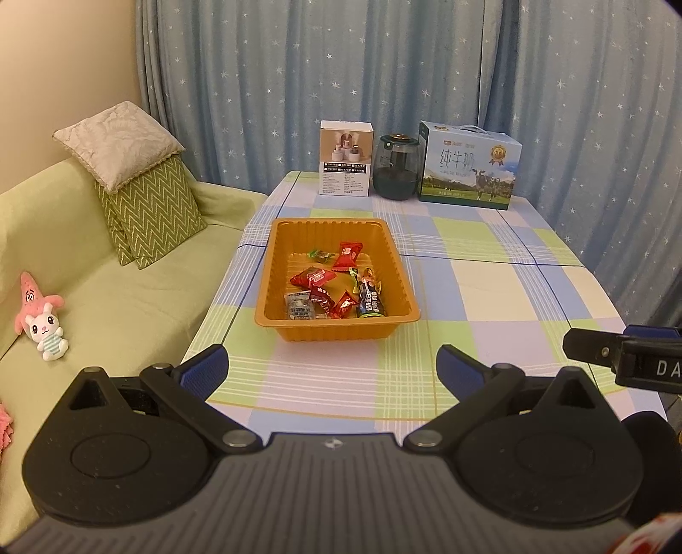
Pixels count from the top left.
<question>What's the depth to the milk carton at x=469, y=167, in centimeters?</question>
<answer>76.6 centimeters</answer>
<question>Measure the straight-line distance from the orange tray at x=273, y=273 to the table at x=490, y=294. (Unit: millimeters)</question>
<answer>388 millimeters</answer>
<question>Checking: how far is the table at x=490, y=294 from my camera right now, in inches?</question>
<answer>21.2 inches</answer>
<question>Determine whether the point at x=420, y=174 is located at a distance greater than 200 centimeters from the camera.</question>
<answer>no</answer>
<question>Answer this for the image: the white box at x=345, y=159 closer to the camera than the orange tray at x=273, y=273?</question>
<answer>no</answer>
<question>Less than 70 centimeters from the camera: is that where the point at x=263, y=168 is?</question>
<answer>no</answer>
